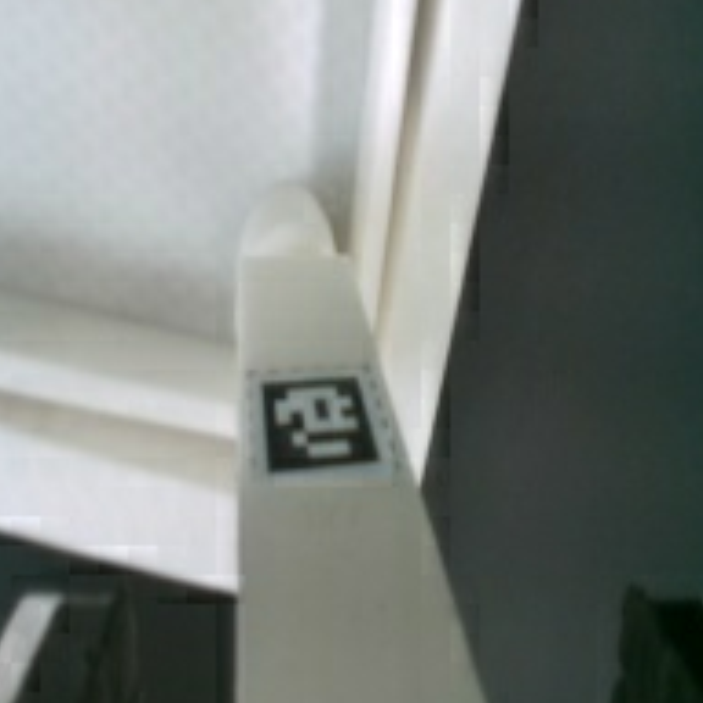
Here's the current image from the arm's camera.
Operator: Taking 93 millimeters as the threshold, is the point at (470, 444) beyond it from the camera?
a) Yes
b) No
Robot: a)
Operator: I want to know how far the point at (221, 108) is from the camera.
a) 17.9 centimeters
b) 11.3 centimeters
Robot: a)
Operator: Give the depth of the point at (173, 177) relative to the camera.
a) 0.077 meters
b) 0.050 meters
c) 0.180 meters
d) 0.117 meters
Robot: c)
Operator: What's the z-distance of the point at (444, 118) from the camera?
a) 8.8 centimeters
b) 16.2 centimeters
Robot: b)
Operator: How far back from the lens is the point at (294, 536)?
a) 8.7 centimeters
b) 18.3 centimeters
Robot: a)
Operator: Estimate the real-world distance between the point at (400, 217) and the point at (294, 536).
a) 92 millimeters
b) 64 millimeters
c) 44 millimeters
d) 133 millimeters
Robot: a)
